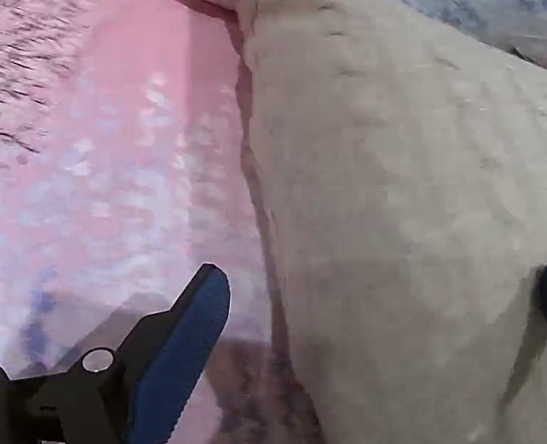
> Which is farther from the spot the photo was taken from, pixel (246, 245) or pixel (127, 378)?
Pixel (246, 245) is more distant.
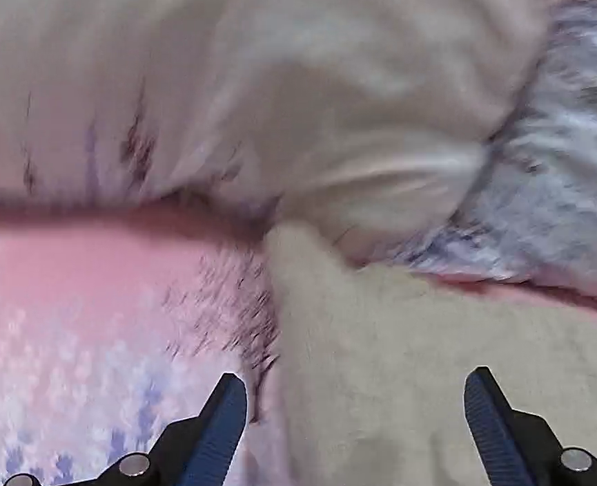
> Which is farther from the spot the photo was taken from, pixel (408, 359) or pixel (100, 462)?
Pixel (408, 359) is more distant.
